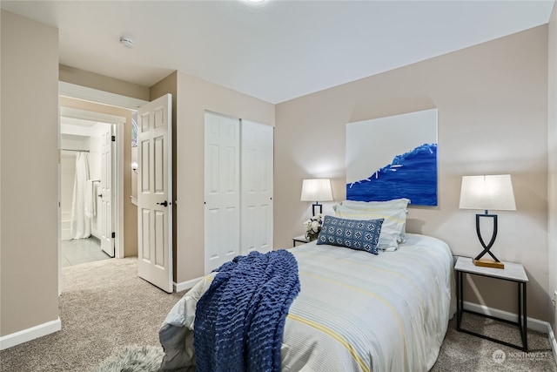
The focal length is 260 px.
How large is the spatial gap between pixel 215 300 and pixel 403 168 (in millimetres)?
2308

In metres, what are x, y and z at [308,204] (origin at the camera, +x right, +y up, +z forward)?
(0.42, -0.26, 3.68)

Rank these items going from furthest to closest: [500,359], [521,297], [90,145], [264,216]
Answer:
[90,145], [264,216], [521,297], [500,359]

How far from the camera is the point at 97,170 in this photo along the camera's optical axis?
5.23m

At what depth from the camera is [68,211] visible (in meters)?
5.88

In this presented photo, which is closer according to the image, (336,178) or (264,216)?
(336,178)

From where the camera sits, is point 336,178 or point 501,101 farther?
point 336,178

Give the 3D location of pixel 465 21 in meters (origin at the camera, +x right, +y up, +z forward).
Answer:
(1.46, 1.28, 2.05)

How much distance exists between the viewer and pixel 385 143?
9.54 feet

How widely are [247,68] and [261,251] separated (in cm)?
251

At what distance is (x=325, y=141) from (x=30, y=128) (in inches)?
115

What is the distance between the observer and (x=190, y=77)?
9.93ft

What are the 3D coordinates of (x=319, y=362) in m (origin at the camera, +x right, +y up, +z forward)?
(0.15, -0.65, 0.96)

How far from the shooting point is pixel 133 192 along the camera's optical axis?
4352 millimetres

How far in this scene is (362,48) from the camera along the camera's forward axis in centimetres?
245

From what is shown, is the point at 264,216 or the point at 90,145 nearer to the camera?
the point at 264,216

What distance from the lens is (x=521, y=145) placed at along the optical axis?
2176mm

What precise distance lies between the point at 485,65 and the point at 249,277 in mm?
2700

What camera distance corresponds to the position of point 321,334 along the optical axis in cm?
102

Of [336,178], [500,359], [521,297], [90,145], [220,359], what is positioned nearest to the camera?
[220,359]

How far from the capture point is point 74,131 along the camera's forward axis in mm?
5359

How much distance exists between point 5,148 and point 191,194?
5.06 ft

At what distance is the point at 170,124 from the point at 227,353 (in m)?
2.38
